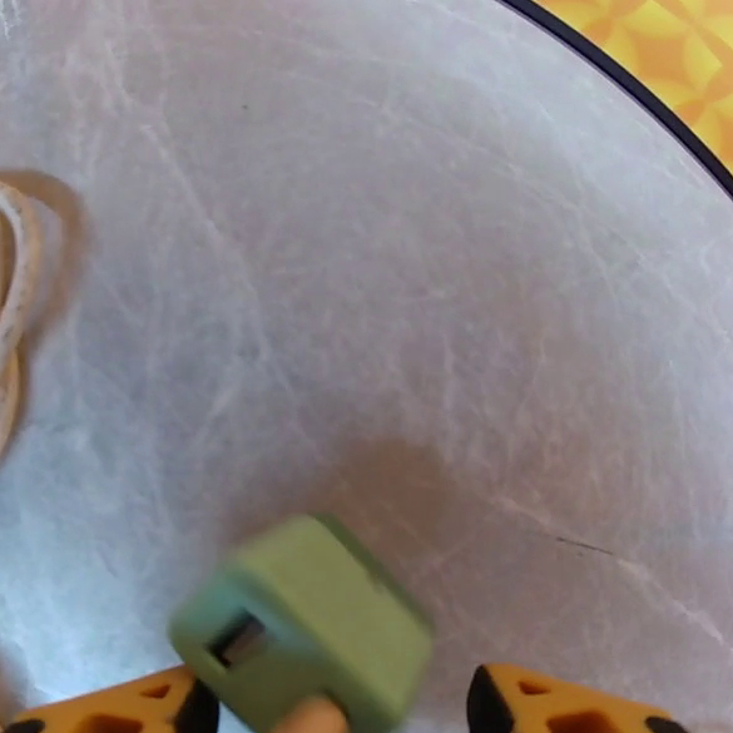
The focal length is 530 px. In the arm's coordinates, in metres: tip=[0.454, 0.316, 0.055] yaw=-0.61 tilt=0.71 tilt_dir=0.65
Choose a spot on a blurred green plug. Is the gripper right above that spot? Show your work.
Blurred green plug: at (302, 633)
Going straight down, the gripper lands at: (352, 672)
Offset right in the picture: about -0.012 m
Offset up in the picture: about 0.012 m
Picture right, in the arm's axes = (cos(yaw), sin(yaw)) = (cos(-0.61), sin(-0.61)) = (0.820, -0.573)
Picture up, in the arm's axes = (-sin(yaw), cos(yaw)) = (0.573, 0.820)
Move = offset right * picture right + offset up * picture up = -0.012 * (0.820, -0.573) + 0.012 * (0.573, 0.820) = (-0.003, 0.017) m
Goal = tip + move = (0.454, 0.316) + (-0.003, 0.017) = (0.451, 0.333) m
Length of the move = sqrt((-0.003)^2 + 0.017^2) = 0.017 m
Lined up (within 0.02 m)? 0.017 < 0.02, so yes
